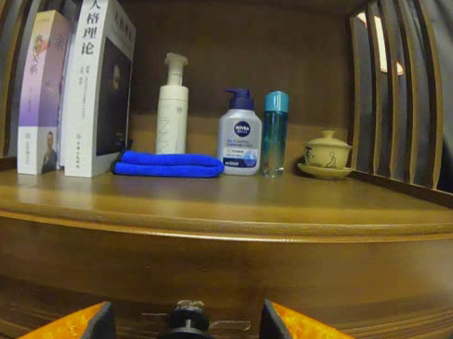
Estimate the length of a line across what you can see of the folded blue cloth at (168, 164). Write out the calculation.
True size ≈ 13.4 cm
Opposite edges: (116, 162), (223, 168)
Apparent size = √((223 - 116)² + (168 - 162)²) = 107 px
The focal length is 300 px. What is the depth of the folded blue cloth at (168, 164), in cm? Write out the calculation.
Distance from the camera = focal length × true size / apparent size = 300 × 13.4 / 107 = 37.6 cm
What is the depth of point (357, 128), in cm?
48.3
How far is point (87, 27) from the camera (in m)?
0.302
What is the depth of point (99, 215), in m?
0.194
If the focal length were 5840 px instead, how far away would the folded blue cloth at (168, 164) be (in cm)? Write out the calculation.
Distance from the camera = focal length × true size / apparent size = 5840 × 13.4 / 107 = 731.4 cm
